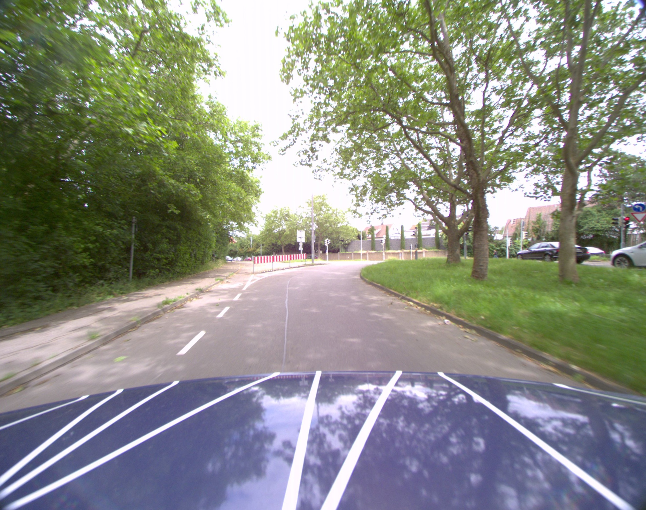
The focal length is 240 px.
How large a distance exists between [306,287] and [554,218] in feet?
31.7

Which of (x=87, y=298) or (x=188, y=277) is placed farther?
(x=188, y=277)

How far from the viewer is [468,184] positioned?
860cm

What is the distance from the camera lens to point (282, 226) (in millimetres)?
50592

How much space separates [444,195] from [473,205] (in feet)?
41.5

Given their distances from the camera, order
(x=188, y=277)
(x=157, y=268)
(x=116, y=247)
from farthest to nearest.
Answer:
(x=188, y=277), (x=157, y=268), (x=116, y=247)

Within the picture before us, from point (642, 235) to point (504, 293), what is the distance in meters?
52.7

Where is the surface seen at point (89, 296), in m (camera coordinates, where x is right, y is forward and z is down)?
(-7.04, 7.06, 1.25)

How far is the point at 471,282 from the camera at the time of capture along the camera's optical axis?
8.47 m

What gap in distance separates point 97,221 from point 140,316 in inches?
151

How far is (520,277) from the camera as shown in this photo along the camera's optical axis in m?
9.53

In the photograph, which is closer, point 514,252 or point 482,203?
point 482,203

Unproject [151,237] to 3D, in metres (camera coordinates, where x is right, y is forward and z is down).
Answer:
(-7.72, 10.54, -0.77)

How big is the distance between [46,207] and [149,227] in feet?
13.8

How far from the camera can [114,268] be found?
8375 millimetres

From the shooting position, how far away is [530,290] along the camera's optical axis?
741cm

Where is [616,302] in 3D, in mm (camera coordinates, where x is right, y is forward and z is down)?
(6552, 5431, 1066)

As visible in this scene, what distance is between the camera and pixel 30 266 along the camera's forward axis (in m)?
5.15

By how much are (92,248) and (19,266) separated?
2.48 m

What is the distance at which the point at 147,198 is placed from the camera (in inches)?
409

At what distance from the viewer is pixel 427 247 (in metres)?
49.2

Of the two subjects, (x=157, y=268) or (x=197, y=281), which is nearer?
(x=157, y=268)

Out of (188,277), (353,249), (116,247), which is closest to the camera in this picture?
(116,247)
